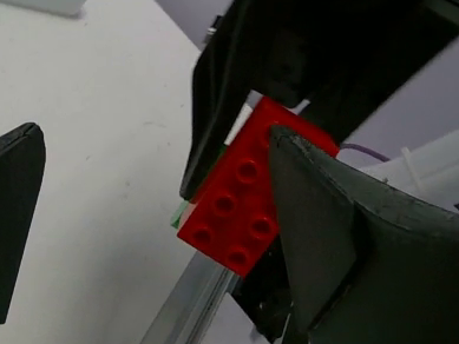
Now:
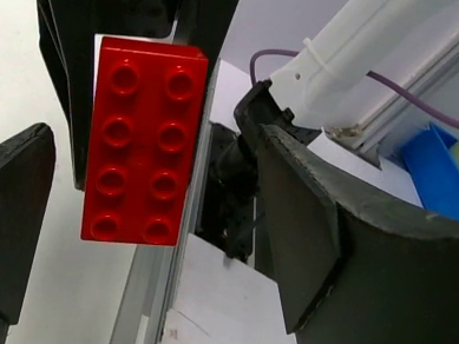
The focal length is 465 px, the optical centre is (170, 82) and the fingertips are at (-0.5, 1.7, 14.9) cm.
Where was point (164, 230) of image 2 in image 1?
[243, 260]
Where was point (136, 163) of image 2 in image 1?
[247, 200]
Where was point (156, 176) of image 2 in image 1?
[258, 217]
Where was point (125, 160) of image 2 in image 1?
[240, 195]
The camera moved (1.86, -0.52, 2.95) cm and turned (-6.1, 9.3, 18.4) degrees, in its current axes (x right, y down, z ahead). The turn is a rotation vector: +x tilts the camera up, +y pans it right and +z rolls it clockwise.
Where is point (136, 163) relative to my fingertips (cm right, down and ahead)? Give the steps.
In image 1: (247, 200)
Lens distortion: small
Without the rotation = (247, 200) rotated by (6.1, -9.3, -18.4) degrees = (196, 130)
Parallax in x = 196 - 136 = 60 px
Pixels from centre = 196 - 170 = 26 px
Depth = (focal length × move right - pixels from centre × move ahead) / parallax = (465 × 1.86 - 26 × 2.95) / 60 = (864.9 - 76.7) / 60 = 788.2 / 60 = 13.1 cm
Right of the camera = (x - centre x) × depth / focal length = (136 - 170) × 13.1 / 465 = -1.0 cm
Down from the camera = (y - centre y) × depth / focal length = (163 - 82) × 13.1 / 465 = 2.3 cm
Offset = (right, down, depth) - fingertips = (-1.0, 2.3, 13.1) - (-0.5, 1.7, 14.9) = (-0.5, 0.6, -1.8) cm
Would the fingertips close on that exact spot? maybe
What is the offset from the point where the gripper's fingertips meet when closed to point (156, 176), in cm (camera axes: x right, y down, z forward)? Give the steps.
In image 1: (258, 217)
Lens distortion: small
Without the rotation = (258, 217) rotated by (6.1, -9.3, -18.4) degrees = (210, 142)
Parallax in x = 210 - 156 = 54 px
Pixels from centre = 210 - 170 = 40 px
Depth = (focal length × move right - pixels from centre × move ahead) / parallax = (465 × 1.86 - 40 × 2.95) / 54 = (864.9 - 118) / 54 = 746.9 / 54 = 13.8 cm
Right of the camera = (x - centre x) × depth / focal length = (156 - 170) × 13.8 / 465 = -0.4 cm
Down from the camera = (y - centre y) × depth / focal length = (176 - 82) × 13.8 / 465 = 2.8 cm
Offset = (right, down, depth) - fingertips = (-0.4, 2.8, 13.8) - (-0.5, 1.7, 14.9) = (0.1, 1.1, -1.1) cm
Would the fingertips close on that exact spot? yes
